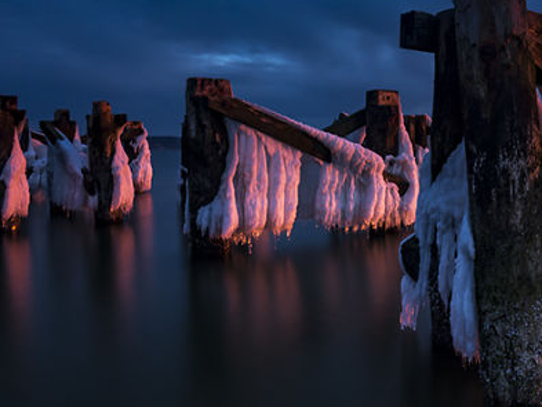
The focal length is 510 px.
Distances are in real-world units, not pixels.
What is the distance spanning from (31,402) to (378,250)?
20.0 feet

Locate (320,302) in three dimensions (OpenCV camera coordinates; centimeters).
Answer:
(64, 117, 623)

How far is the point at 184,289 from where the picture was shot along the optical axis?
23.6ft

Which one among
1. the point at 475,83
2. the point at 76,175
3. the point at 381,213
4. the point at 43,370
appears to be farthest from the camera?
the point at 76,175

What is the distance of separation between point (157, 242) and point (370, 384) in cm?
734

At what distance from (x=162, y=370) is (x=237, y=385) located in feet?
2.54

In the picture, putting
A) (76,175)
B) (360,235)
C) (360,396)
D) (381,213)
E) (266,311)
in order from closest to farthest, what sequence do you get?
(360,396), (266,311), (381,213), (360,235), (76,175)

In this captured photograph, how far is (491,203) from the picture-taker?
279 centimetres

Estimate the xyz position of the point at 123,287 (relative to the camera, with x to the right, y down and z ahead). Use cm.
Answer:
(-184, 107, 751)

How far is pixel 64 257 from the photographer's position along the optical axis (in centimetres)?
958

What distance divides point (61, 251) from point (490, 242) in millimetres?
8714

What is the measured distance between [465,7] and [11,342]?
16.9 feet

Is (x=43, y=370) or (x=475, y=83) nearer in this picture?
(x=475, y=83)

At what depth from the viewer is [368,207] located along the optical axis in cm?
839

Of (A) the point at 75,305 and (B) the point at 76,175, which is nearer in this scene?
(A) the point at 75,305

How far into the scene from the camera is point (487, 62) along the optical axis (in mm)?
2725

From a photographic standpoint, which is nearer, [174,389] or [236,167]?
[174,389]

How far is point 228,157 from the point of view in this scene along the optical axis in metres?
7.77

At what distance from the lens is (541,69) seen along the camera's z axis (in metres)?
2.95

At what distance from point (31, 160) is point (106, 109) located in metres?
8.01

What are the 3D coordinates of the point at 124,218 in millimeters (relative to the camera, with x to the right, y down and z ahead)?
(-3528, 307, 14248)

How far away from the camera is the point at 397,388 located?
3.80 meters

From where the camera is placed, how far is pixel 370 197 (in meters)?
8.38
